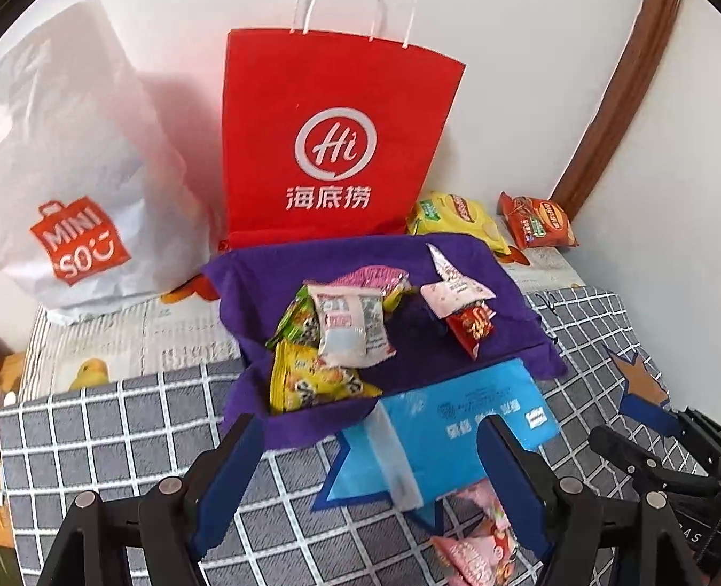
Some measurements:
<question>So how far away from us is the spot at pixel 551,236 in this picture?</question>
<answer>It's 57.1cm away.</answer>
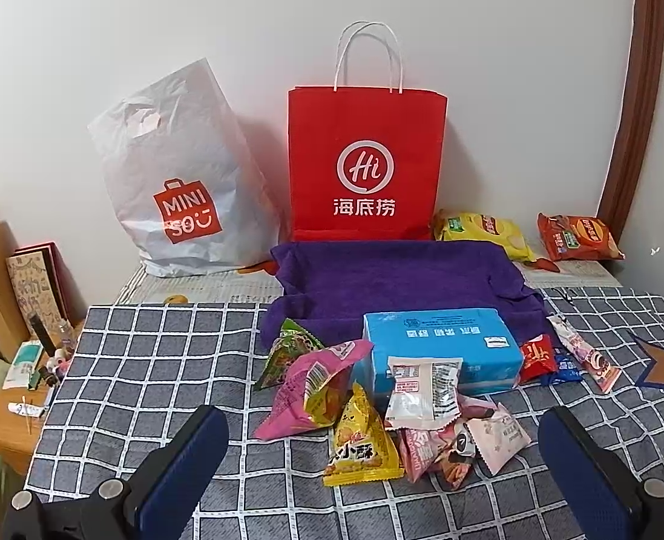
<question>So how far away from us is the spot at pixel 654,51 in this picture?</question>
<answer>It's 45.1cm away.</answer>
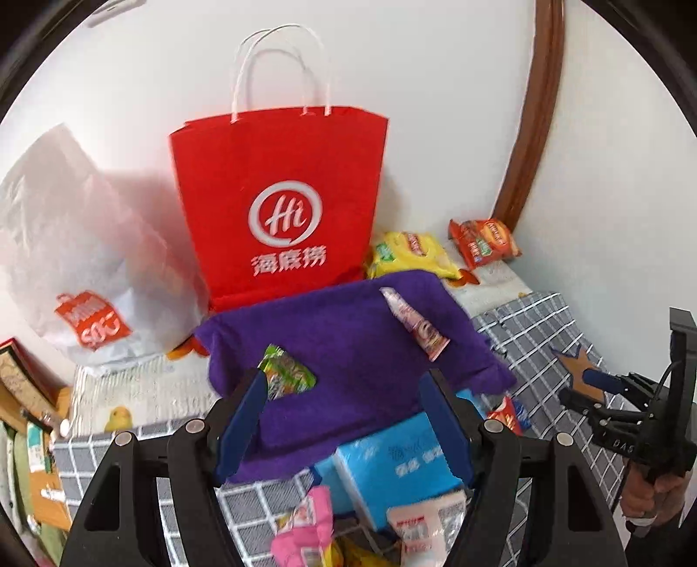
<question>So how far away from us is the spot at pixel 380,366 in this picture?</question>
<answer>It's 33.5cm away.</answer>
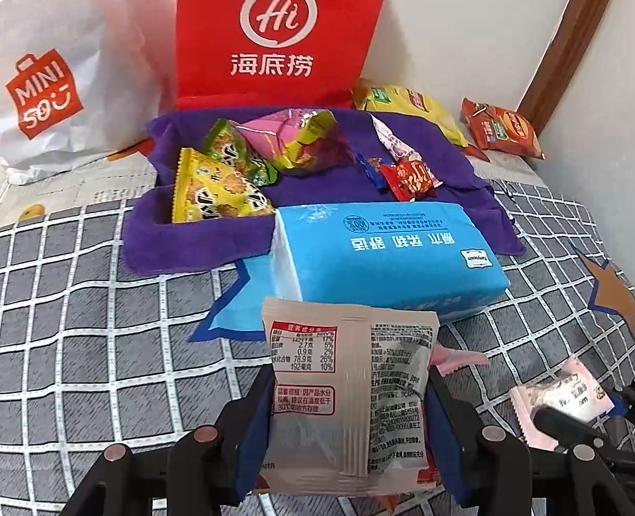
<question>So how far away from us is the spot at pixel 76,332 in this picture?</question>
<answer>It's 17.7cm away.</answer>
